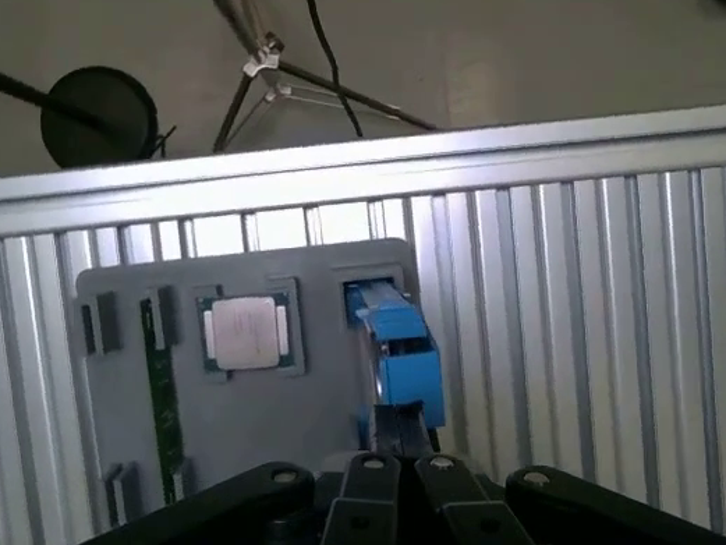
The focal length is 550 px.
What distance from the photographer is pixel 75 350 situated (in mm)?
341

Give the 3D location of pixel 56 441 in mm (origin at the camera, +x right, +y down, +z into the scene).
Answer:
(-196, 108, 346)

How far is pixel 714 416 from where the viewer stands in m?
0.35

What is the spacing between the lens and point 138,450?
1.113ft

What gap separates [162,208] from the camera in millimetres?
334

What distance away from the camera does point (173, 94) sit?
3.620 ft

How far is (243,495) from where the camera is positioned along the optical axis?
0.10 m

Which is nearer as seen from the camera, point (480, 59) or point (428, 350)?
point (428, 350)

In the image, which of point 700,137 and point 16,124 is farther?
point 16,124

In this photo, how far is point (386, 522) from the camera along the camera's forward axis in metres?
0.09

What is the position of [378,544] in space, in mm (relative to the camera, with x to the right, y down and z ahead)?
(2, 39, 80)

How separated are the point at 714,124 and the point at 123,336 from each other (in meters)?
0.39

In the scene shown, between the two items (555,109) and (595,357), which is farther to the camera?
(555,109)

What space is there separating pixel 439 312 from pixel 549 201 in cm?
9.7

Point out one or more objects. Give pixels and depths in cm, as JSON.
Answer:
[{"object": "disk", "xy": [396, 346], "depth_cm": 17.9}, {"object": "square processor chip", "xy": [245, 331], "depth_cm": 32.0}, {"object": "narrow green memory stick", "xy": [153, 374], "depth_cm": 31.3}]

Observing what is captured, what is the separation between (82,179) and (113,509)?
200mm

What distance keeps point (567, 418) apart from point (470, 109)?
2.937ft

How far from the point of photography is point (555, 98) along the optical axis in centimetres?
113.5
